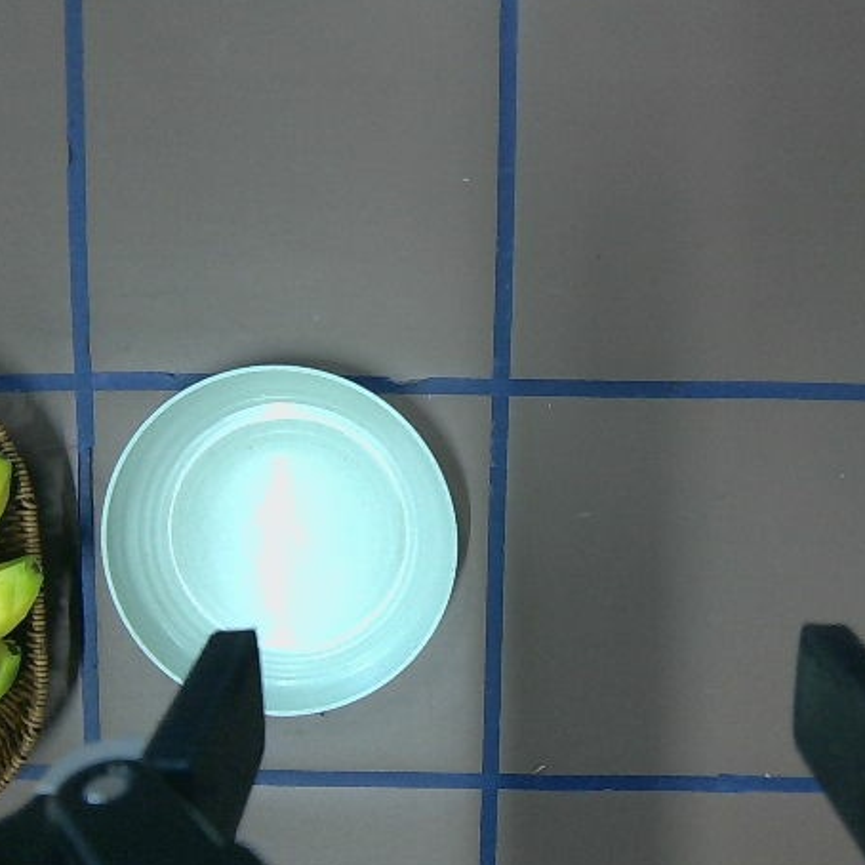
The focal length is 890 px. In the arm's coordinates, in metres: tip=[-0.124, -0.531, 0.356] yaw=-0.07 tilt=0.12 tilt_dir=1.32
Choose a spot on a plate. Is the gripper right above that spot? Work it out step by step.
Plate: pixel (281, 505)
Spot straight below the gripper: (484, 446)
Gap right in the picture ≈ -0.118 m
Gap up in the picture ≈ -0.031 m
Picture right, in the arm's axes = (cos(yaw), sin(yaw)) = (cos(-0.07), sin(-0.07)) = (0.998, -0.070)
Picture up, in the arm's axes = (-sin(yaw), cos(yaw)) = (0.070, 0.998)
Move = gap right × picture right + gap up × picture up = -0.118 × (0.998, -0.070) + (-0.031) × (0.070, 0.998) = (-0.120, -0.023) m
New position = tip + move = (-0.124, -0.531) + (-0.120, -0.023) = (-0.244, -0.554) m
Distance to move = √((-0.120)² + (-0.023)²) = 0.122 m
Lined up (within 0.02 m)? 0.122 ≥ 0.02, so no
